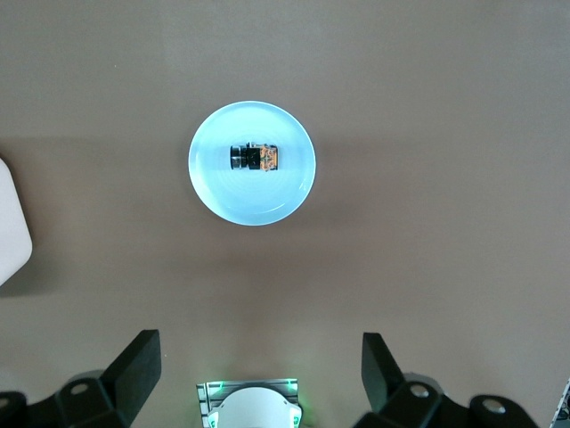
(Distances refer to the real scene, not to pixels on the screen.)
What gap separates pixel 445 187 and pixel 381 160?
118 millimetres

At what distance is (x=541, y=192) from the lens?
56.3cm

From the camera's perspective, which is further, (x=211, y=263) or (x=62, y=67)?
(x=211, y=263)

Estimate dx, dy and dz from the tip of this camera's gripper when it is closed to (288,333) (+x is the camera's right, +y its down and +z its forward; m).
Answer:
(0.012, 0.158, 0.474)

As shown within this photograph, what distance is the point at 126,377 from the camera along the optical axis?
11.7 cm

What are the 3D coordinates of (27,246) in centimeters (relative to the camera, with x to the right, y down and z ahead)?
(-39.8, 4.8, 52.2)

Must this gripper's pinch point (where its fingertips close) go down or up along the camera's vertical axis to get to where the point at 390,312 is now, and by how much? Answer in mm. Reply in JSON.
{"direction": "down", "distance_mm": 119}

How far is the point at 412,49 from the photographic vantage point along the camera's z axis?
47.4 cm

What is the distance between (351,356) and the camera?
26.28 inches

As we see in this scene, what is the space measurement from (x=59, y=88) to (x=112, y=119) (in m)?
0.077

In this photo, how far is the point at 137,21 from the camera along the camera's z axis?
17.45 inches

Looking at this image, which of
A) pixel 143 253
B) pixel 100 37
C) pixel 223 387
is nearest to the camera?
pixel 100 37

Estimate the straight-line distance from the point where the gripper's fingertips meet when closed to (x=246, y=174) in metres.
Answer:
0.381

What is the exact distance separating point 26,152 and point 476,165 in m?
0.677

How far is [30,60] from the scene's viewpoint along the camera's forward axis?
452 millimetres

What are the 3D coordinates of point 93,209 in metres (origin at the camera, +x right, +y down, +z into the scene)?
(-0.300, -0.008, 0.531)

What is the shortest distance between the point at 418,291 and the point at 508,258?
16.9 centimetres

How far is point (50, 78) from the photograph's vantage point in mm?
461

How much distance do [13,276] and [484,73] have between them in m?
0.801

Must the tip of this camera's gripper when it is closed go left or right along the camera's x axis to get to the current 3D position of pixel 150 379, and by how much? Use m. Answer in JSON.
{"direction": "left", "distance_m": 0.045}

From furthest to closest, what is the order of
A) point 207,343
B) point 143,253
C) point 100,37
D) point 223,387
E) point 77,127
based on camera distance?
1. point 223,387
2. point 207,343
3. point 143,253
4. point 77,127
5. point 100,37

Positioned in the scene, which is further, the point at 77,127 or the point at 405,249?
the point at 405,249

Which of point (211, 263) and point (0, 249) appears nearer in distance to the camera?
point (0, 249)

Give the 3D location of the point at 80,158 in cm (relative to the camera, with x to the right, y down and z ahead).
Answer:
(-30.3, -8.4, 50.2)

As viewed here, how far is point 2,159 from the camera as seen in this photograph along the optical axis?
0.494 m

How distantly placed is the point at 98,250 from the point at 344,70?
471 mm

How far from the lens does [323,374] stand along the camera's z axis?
0.680m
